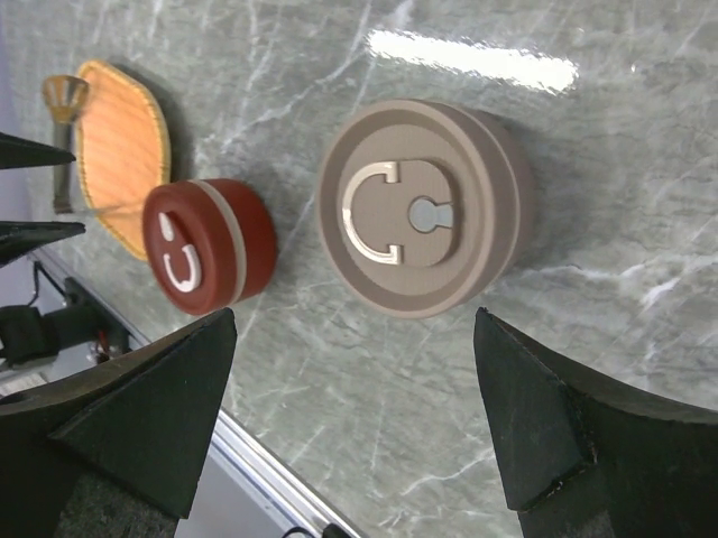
How far is the brown container at (208, 230) from where the fingertips are, in centimetres? roughly 23.0 cm
